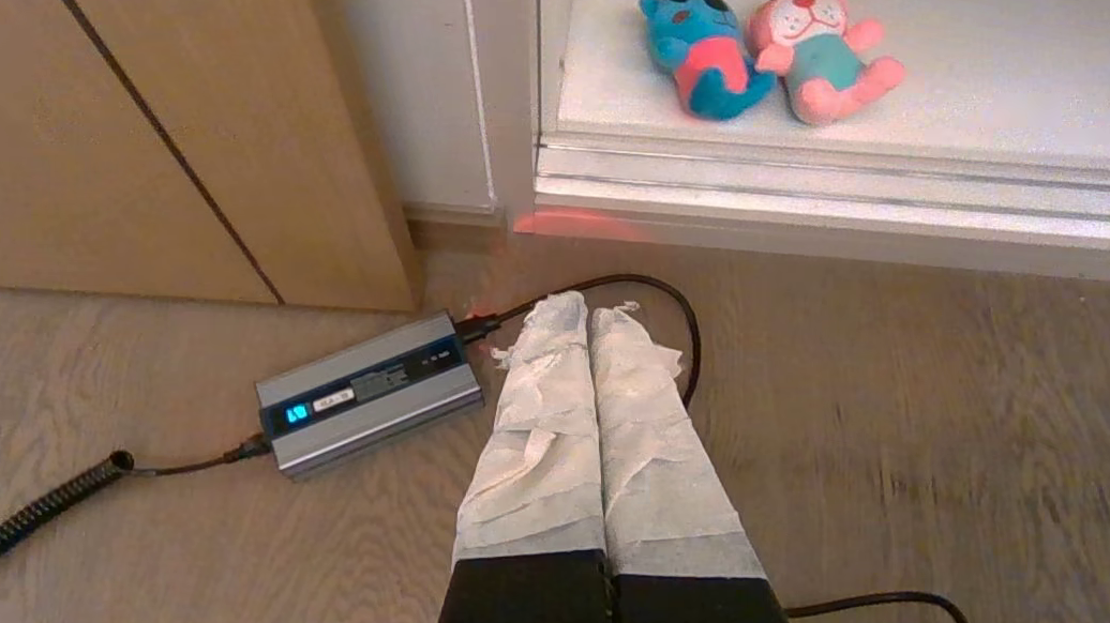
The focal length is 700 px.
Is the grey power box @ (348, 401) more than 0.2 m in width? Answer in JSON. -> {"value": false}
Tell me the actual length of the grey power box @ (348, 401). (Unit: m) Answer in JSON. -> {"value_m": 0.217}
